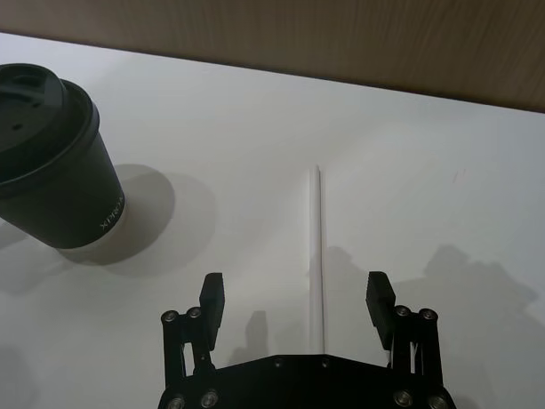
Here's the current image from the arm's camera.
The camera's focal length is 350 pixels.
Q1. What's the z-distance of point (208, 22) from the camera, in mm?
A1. 352 mm

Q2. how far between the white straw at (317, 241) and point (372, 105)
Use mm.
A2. 162 mm

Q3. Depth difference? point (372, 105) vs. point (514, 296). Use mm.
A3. 109 mm

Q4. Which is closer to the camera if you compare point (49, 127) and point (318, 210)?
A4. Point (49, 127)

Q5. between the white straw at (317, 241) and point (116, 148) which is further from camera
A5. Point (116, 148)

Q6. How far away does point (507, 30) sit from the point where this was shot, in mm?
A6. 279 mm

